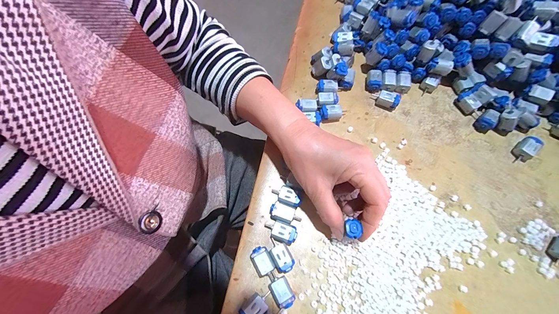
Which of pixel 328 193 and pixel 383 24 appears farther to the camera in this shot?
pixel 383 24

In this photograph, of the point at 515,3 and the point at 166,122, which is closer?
the point at 166,122

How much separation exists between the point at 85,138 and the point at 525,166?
1.534ft

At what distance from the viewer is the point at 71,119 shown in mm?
175

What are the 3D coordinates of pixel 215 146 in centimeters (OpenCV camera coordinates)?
(-10.9, -1.8, 41.0)

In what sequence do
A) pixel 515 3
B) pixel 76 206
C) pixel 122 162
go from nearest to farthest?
pixel 76 206
pixel 122 162
pixel 515 3

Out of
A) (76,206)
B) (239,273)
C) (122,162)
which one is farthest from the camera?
(239,273)

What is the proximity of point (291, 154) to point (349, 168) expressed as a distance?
5.7cm

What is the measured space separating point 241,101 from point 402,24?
237 mm

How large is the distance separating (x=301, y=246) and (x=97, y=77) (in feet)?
0.82

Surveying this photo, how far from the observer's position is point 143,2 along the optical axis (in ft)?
0.77

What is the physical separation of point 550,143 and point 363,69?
0.26 meters

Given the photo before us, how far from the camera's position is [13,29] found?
14.4 centimetres

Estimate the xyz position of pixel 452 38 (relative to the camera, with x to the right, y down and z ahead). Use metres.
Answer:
(0.241, -0.164, 0.334)

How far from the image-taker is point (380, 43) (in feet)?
1.05

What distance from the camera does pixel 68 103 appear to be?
6.78 inches

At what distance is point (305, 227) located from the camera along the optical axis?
276 mm

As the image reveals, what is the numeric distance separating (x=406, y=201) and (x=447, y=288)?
3.71 inches

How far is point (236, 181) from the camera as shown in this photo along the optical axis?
0.41m

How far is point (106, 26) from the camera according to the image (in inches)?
7.39

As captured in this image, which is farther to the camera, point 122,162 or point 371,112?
point 371,112

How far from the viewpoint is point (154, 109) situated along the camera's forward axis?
234 millimetres

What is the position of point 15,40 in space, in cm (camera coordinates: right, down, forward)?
(-16.0, -7.0, 14.6)
